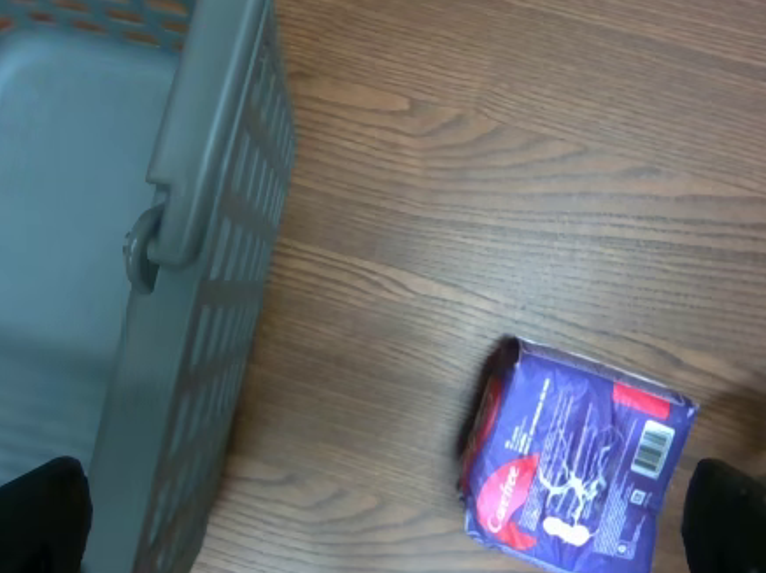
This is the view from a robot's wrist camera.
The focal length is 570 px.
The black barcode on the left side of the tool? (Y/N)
N

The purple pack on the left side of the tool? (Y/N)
N

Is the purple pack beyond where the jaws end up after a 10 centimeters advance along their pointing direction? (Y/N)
Y

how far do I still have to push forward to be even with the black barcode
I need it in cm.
20.3

